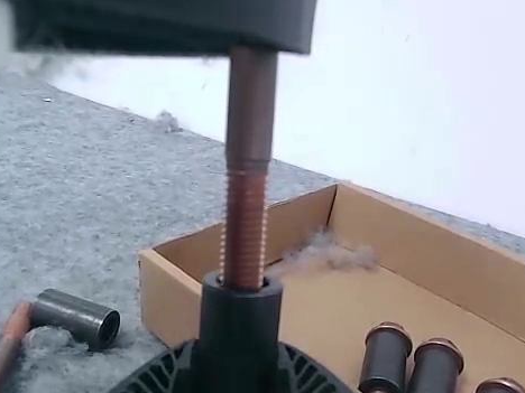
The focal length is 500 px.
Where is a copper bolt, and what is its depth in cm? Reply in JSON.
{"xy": [252, 65], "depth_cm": 10.0}
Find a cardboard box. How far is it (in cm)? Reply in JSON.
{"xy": [522, 321], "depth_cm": 28.3}
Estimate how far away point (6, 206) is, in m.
0.342
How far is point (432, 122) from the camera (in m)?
0.441
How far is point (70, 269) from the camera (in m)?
0.289
